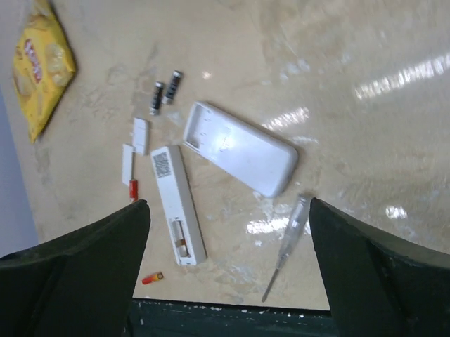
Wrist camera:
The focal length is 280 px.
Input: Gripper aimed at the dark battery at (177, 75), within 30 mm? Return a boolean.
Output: False
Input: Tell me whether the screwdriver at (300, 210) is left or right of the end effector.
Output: Right.
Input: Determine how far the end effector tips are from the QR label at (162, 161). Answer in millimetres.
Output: 209 mm.
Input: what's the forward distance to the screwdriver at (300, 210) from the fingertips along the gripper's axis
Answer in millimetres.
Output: 60 mm.
